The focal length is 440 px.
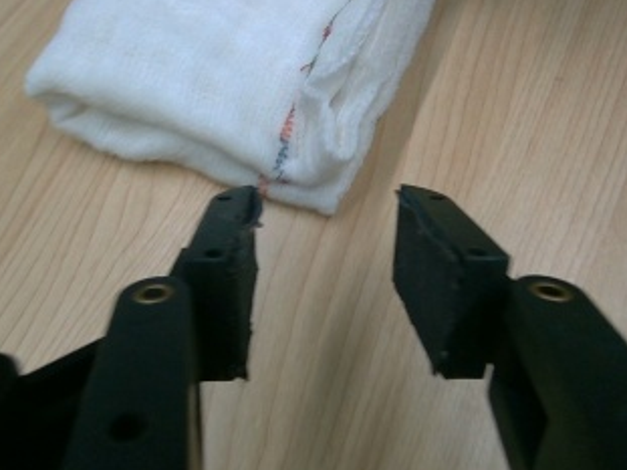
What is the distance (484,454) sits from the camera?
0.125 m

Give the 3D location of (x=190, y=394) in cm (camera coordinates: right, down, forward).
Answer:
(-1.6, 2.0, 5.6)

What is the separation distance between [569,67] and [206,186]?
147 mm

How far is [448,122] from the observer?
0.545 ft

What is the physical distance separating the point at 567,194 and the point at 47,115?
0.682ft

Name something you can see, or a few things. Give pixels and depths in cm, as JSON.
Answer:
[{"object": "folded white cloth", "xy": [224, 87], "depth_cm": 15.4}]

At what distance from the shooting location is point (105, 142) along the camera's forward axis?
170 millimetres

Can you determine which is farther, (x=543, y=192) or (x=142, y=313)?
(x=543, y=192)

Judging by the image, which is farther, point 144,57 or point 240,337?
point 144,57

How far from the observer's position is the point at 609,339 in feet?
0.214

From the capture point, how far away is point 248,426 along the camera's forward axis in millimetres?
132

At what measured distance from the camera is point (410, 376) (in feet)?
0.440

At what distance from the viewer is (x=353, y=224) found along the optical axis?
0.505 ft

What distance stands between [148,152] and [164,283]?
10.5 cm

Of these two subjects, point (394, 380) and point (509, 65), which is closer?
point (394, 380)

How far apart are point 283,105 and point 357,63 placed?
30 mm

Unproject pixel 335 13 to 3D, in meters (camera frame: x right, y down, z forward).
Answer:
(0.008, -0.081, 0.159)

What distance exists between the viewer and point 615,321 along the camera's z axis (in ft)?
0.443
